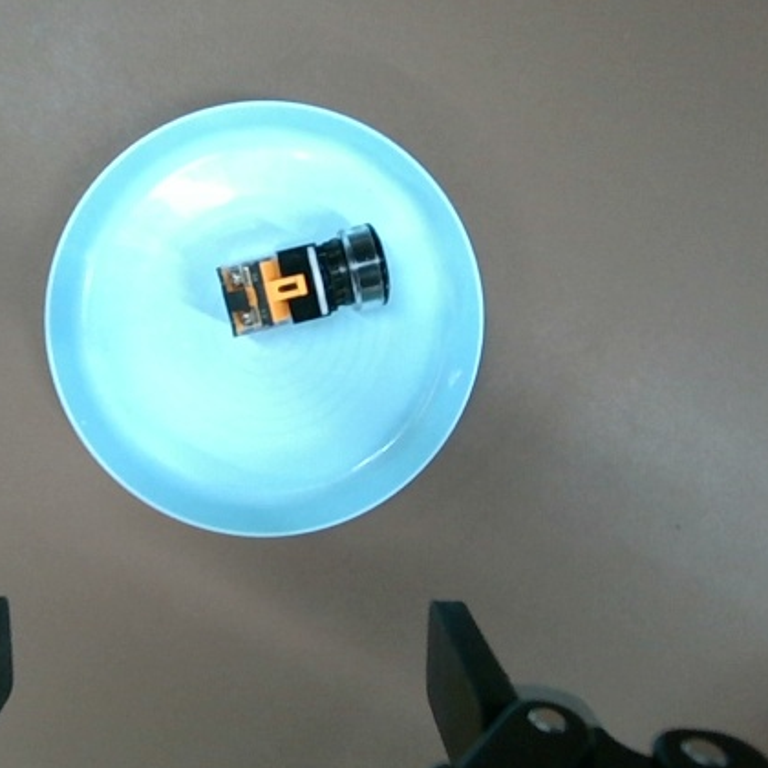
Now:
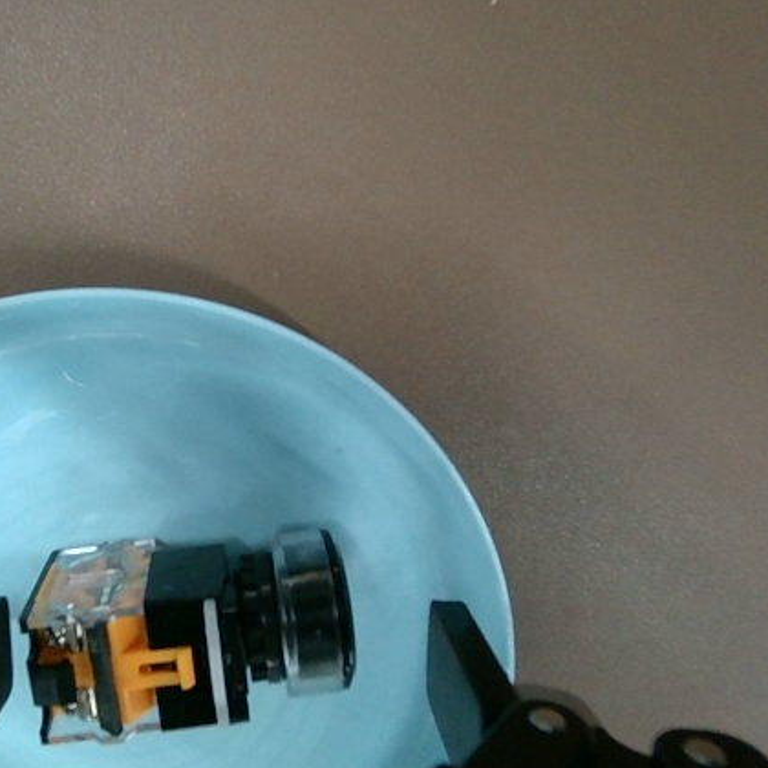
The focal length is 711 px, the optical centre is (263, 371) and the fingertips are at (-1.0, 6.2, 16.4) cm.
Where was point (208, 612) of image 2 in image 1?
[310, 253]
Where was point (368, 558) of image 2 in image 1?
[396, 251]
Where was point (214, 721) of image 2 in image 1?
[321, 315]
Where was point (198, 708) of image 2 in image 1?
[311, 309]
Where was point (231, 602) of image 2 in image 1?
[322, 252]
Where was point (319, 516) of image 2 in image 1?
[365, 222]
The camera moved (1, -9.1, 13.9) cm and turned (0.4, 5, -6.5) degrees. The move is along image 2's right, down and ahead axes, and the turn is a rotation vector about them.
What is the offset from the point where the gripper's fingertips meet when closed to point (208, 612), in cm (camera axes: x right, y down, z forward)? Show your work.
Match in image 1: (310, 253)
Lens distortion: small
With the camera's turn undone = (310, 253) rotated by (-0.4, -5, 6.5) degrees = (261, 261)
Disparity in y = 261 - 612 = -351 px
Pixels from centre = 261 - 371 = -110 px
Depth = (focal length * move down - pixels from centre * move ahead) / disparity = (711 * (-9.1) - (-110) * 13.9) / (-351) = (-6470.1 - (-1529)) / (-351) = -4941.1 / (-351) = 14.1 cm
Right of the camera = (x - centre x) * depth / focal length = (208 - 263) * 14.1 / 711 = -1.1 cm
Down from the camera = (y - centre y) * depth / focal length = (612 - 371) * 14.1 / 711 = 4.8 cm
Offset = (right, down, depth) - fingertips = (-1.1, 4.8, 14.1) - (-1.0, 6.2, 16.4) = (-0.1, -1.4, -2.3) cm
Between the fingers? maybe
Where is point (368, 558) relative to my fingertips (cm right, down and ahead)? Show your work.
Match in image 1: (396, 251)
Lens distortion: small
With the camera's turn undone = (396, 251) rotated by (-0.4, -5, 6.5) degrees = (345, 270)
Disparity in y = 270 - 558 = -288 px
Pixels from centre = 270 - 371 = -101 px
Depth = (focal length * move down - pixels from centre * move ahead) / disparity = (711 * (-9.1) - (-101) * 13.9) / (-288) = (-6470.1 - (-1403.9)) / (-288) = -5066.2 / (-288) = 17.6 cm
Right of the camera = (x - centre x) * depth / focal length = (368 - 263) * 17.6 / 711 = 2.6 cm
Down from the camera = (y - centre y) * depth / focal length = (558 - 371) * 17.6 / 711 = 4.6 cm
Offset = (right, down, depth) - fingertips = (2.6, 4.6, 17.6) - (-1.0, 6.2, 16.4) = (3.6, -1.6, 1.2) cm
Between the fingers? maybe
